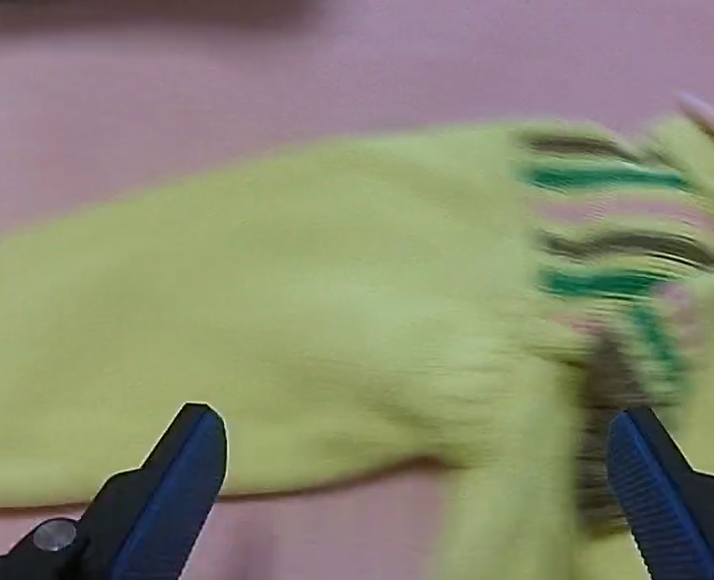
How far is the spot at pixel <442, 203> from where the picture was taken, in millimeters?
197 millimeters
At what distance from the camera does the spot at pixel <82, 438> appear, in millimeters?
167 millimeters
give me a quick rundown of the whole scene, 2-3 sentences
A yellow-green piece of clothing with a band of dark, green and pink stripes lies on a pink surface. Two black and blue gripper fingers show at the bottom corners. The image is a bit blurry, especially around the stripes on the right.
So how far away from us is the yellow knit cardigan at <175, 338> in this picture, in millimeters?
182 millimeters
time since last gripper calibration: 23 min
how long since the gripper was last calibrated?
23 min
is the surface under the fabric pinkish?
Yes, it's pink.
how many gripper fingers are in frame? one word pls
Two
